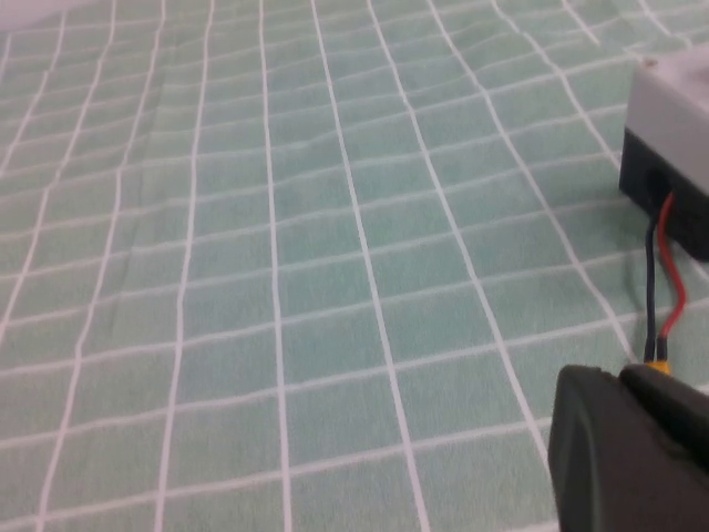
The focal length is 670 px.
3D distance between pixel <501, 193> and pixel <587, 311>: 95 millimetres
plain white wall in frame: no
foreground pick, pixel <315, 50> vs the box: the box
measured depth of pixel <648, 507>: 74 millimetres
